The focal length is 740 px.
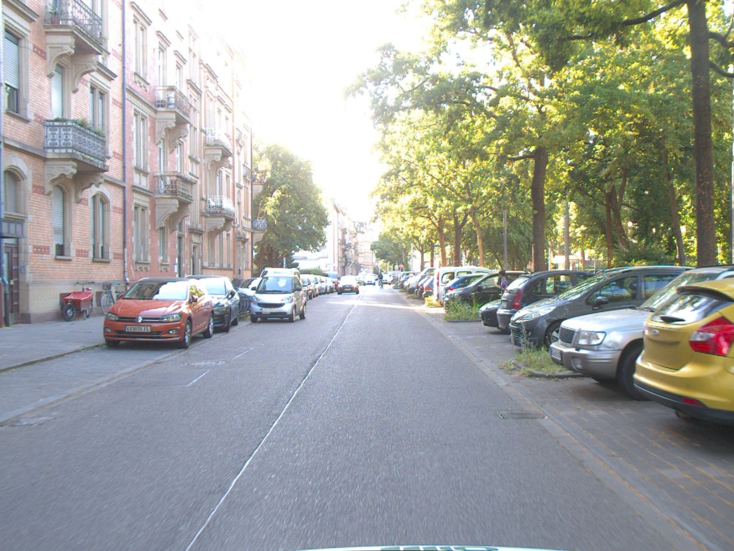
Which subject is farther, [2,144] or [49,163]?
[49,163]

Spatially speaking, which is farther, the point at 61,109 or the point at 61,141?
the point at 61,109

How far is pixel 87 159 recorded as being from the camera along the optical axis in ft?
76.0

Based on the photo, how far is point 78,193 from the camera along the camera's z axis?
80.2ft

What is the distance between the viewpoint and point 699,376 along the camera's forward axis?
6.18m

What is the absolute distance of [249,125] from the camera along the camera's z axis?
187 ft

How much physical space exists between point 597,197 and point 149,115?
21552 mm

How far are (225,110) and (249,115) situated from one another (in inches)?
347

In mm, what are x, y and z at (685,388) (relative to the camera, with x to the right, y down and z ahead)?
(2757, 931, 6307)

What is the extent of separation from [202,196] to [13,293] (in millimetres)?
21516

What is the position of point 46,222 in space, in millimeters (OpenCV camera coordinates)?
(-9457, -1499, 22297)

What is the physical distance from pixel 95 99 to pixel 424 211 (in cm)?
3172

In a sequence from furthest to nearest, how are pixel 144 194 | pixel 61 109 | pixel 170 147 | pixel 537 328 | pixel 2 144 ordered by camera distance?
pixel 170 147 → pixel 144 194 → pixel 61 109 → pixel 2 144 → pixel 537 328

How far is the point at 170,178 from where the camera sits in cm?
3306

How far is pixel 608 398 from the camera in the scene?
29.2 feet

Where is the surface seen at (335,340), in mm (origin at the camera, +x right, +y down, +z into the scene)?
(-744, 1464, 17547)

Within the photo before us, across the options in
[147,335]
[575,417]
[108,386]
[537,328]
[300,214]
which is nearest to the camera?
[575,417]

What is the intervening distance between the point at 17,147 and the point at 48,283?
160 inches

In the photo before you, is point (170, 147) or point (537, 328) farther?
point (170, 147)

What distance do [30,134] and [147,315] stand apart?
8768 millimetres

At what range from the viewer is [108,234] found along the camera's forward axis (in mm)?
27502

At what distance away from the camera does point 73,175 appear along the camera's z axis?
22379 millimetres

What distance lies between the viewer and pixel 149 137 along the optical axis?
3227 cm
